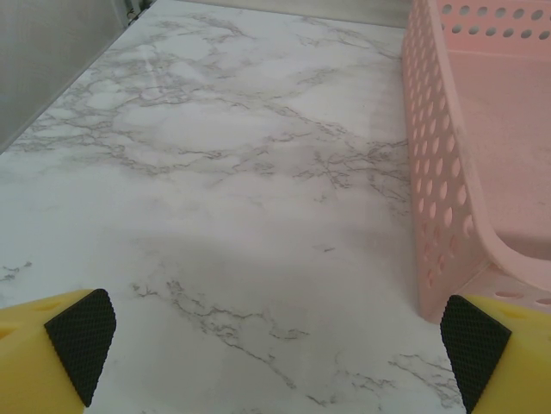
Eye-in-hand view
**Question:** Tell me: the pink basket at (439, 172) or point (188, 245), which is nearer the camera?
**Answer:** the pink basket at (439, 172)

**Question:** depth from camera for point (188, 70)
Round it. Write numbers in words.
**Answer:** thirty centimetres

**Question:** What's the camera's distance to point (406, 136)? Round it. Write numbers in words.
**Answer:** twenty-five centimetres

**Question:** Depth estimate for point (484, 227), please. Round it. Write numbers in words.
**Answer:** eleven centimetres

